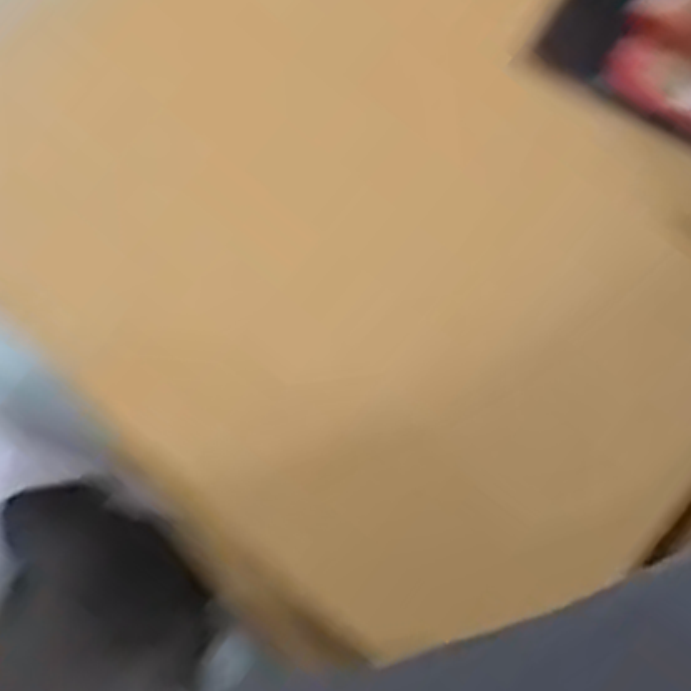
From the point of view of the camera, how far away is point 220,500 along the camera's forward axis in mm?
719

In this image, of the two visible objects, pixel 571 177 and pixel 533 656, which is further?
pixel 571 177

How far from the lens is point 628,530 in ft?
2.269

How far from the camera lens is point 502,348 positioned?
721 mm

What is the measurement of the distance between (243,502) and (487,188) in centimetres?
21.8

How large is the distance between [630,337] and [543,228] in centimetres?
7.7

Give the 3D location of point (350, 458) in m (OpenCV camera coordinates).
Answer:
(0.003, 0.060, 0.722)

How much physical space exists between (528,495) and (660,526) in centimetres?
6.9

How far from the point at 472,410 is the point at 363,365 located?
0.065m

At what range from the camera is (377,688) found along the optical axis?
53.7cm

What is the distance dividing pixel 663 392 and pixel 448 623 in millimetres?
164

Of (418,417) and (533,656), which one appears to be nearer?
(533,656)

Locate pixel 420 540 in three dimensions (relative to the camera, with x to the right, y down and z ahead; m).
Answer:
(0.040, 0.101, 0.707)

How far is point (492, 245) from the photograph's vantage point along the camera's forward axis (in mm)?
734

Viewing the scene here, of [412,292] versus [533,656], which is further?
[412,292]

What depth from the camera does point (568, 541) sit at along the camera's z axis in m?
0.695

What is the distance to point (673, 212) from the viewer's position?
0.714m

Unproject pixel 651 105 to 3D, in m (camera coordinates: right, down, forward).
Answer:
(0.166, -0.130, 0.704)

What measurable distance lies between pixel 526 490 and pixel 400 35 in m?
0.268

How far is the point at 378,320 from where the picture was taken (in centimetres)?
73.9

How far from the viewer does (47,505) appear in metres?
0.925
